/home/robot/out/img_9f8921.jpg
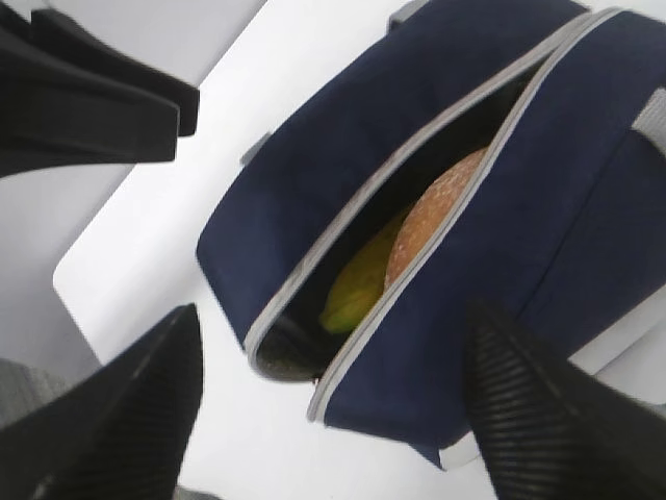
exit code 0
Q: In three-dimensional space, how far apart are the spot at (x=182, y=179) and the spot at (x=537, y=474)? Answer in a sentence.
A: The vector from the spot at (x=182, y=179) to the spot at (x=537, y=474) has a length of 64.9 cm.
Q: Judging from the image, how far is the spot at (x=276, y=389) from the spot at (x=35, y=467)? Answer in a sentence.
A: The straight-line distance between the spot at (x=276, y=389) and the spot at (x=35, y=467) is 39.6 cm.
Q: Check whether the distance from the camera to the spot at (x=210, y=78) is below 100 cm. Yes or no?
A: Yes
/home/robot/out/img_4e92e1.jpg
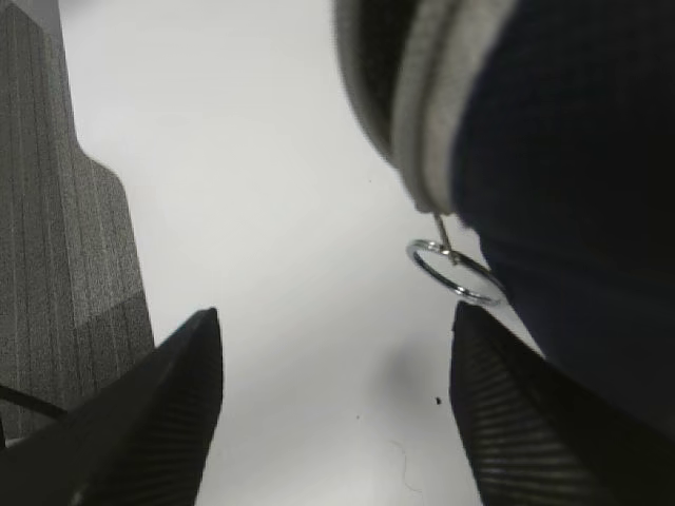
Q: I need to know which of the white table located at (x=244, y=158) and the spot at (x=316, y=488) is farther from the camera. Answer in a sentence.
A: Given the white table located at (x=244, y=158) and the spot at (x=316, y=488), the farther one from the lens is the white table located at (x=244, y=158).
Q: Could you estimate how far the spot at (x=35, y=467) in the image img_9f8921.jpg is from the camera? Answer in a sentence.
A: From where the picture was taken, the spot at (x=35, y=467) in the image img_9f8921.jpg is about 6.2 cm away.
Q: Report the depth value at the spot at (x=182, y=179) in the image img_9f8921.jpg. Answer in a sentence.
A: Along the camera's viewing axis, the spot at (x=182, y=179) in the image img_9f8921.jpg is 67.8 cm out.
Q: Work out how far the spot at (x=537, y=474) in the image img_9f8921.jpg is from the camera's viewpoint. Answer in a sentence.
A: The spot at (x=537, y=474) in the image img_9f8921.jpg is at a depth of 8.2 cm.
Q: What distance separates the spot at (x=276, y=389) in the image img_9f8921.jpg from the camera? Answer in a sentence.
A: In camera coordinates, the spot at (x=276, y=389) in the image img_9f8921.jpg has a depth of 44.3 cm.
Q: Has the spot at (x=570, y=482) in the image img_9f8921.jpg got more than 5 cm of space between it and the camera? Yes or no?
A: Yes
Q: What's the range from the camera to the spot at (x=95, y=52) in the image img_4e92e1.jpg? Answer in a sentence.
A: The camera's distance to the spot at (x=95, y=52) in the image img_4e92e1.jpg comes out to 37.2 cm.
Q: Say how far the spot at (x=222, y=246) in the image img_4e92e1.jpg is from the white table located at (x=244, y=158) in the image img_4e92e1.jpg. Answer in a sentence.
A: The straight-line distance between the spot at (x=222, y=246) in the image img_4e92e1.jpg and the white table located at (x=244, y=158) in the image img_4e92e1.jpg is 5.2 cm.
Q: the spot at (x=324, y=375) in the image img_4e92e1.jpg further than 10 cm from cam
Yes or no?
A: Yes
